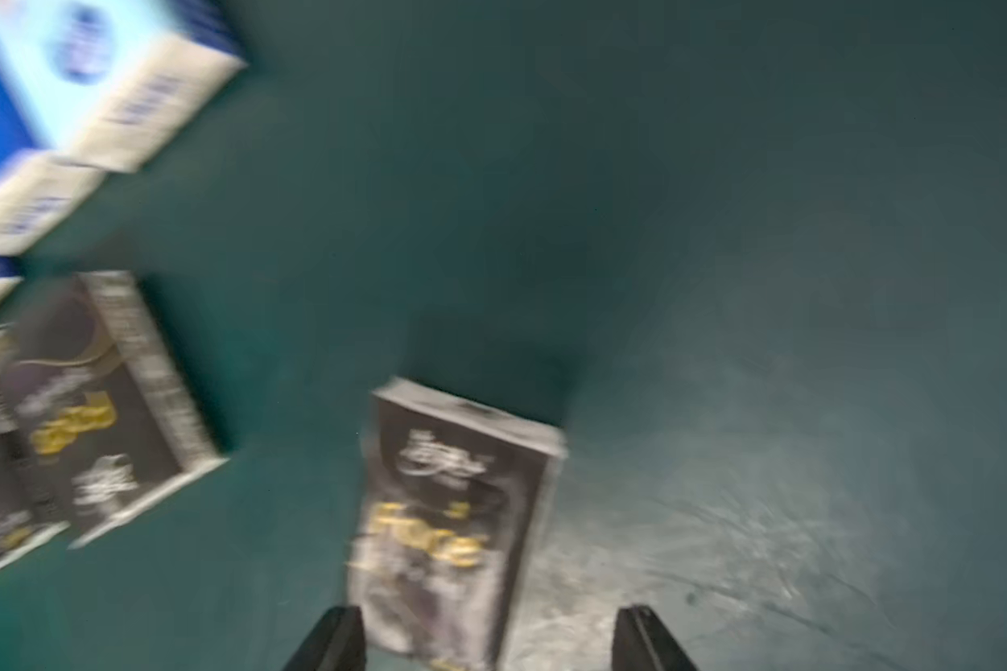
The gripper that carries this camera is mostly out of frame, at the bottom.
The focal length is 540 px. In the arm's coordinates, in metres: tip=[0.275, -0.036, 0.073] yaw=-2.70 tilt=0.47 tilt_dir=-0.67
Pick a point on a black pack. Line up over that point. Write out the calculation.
Black pack: at (460, 463)
Going straight down, the gripper lands at: (498, 567)
Gap right in the picture ≈ -0.009 m
Gap up in the picture ≈ 0.022 m
Picture right, in the arm's axes = (cos(yaw), sin(yaw)) = (cos(-2.70), sin(-2.70)) = (-0.904, -0.427)
Picture up, in the arm's axes = (-sin(yaw), cos(yaw)) = (0.427, -0.904)
Move = gap right × picture right + gap up × picture up = -0.009 × (-0.904, -0.427) + 0.022 × (0.427, -0.904) = (0.018, -0.016) m
Goal = tip + move = (0.275, -0.036) + (0.018, -0.016) = (0.293, -0.052) m
Distance to move = √(0.018² + (-0.016)²) = 0.024 m
Lined up to begin with (within 0.02 m)? 0.024 ≥ 0.02, so no
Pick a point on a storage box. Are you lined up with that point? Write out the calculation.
Storage box: at (112, 44)
Going straight down, the gripper lands at: (498, 567)
Gap right in the picture ≈ -0.100 m
Gap up in the picture ≈ 0.118 m
Picture right, in the arm's axes = (cos(yaw), sin(yaw)) = (cos(-2.70), sin(-2.70)) = (-0.904, -0.427)
Picture up, in the arm's axes = (-sin(yaw), cos(yaw)) = (0.427, -0.904)
Move = gap right × picture right + gap up × picture up = -0.100 × (-0.904, -0.427) + 0.118 × (0.427, -0.904) = (0.141, -0.064) m
Goal = tip + move = (0.275, -0.036) + (0.141, -0.064) = (0.416, -0.100) m
Distance to move = √(0.141² + (-0.064)²) = 0.155 m
Lined up (within 0.02 m)? 0.155 ≥ 0.02, so no
